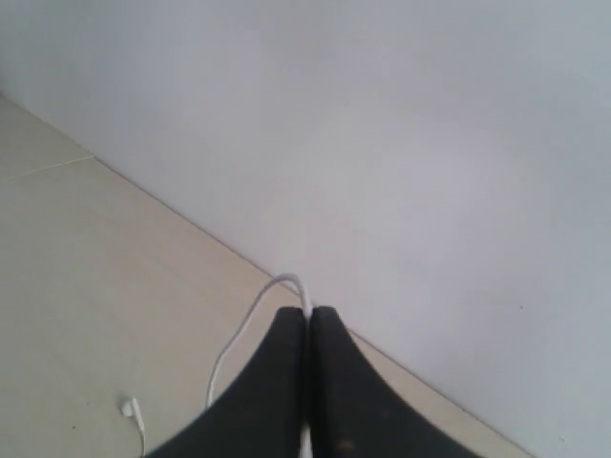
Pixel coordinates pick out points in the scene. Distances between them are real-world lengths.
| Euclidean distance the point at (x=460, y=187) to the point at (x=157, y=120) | 49.3cm. |
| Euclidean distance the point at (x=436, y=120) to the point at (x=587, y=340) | 25.0cm. |
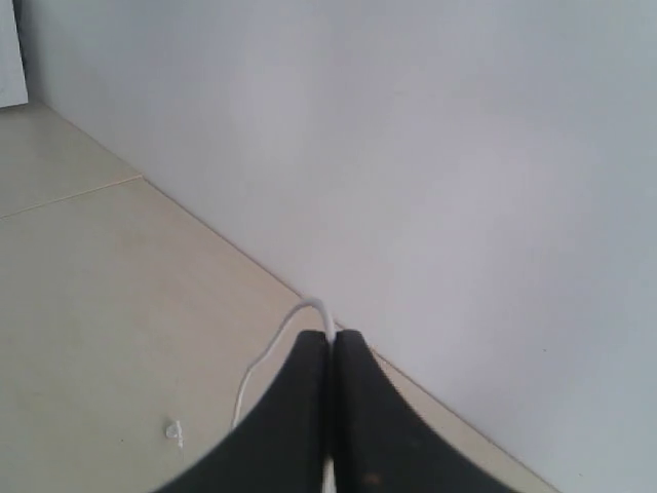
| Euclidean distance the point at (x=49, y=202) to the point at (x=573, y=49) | 83.3cm. |
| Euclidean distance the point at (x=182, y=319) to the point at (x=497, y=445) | 44.1cm. |
